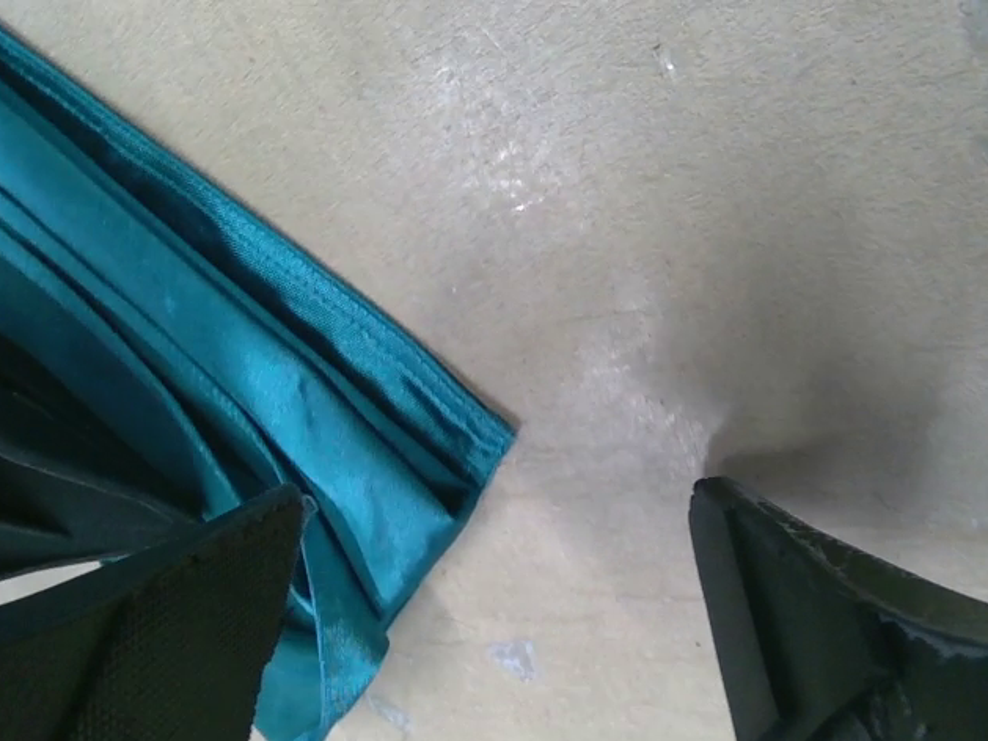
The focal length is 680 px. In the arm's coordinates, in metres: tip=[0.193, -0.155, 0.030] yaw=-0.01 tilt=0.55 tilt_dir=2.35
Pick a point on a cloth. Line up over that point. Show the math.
Cloth: pixel (242, 368)
Spot straight below the gripper: (546, 448)
Gap right in the image ≈ -0.083 m
Gap up in the image ≈ 0.011 m
Image right, in the arm's axes = (cos(yaw), sin(yaw)) = (cos(-0.01), sin(-0.01)) = (1.000, -0.010)
Image up, in the arm's axes = (-sin(yaw), cos(yaw)) = (0.010, 1.000)
Move = gap right · image right + gap up · image up = -0.083 · (1.000, -0.010) + 0.011 · (0.010, 1.000) = (-0.083, 0.012) m
Goal = tip + move = (0.193, -0.155) + (-0.083, 0.012) = (0.110, -0.143) m
Distance to move = √((-0.083)² + 0.012²) = 0.084 m
Lined up before moving (within 0.02 m)? 0.084 ≥ 0.02, so no
